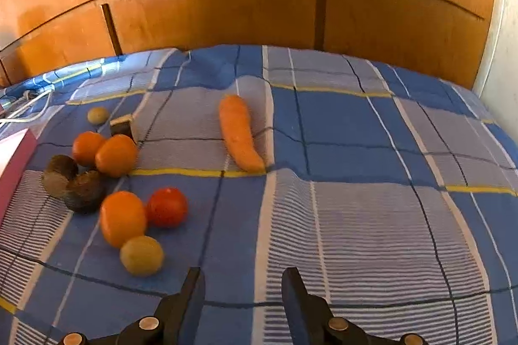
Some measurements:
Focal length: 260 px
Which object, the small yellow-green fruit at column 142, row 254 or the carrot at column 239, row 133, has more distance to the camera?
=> The carrot.
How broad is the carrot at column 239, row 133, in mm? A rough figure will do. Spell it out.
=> Twenty-eight millimetres.
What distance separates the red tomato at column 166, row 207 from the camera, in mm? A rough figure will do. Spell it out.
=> One hundred seventy-one millimetres.
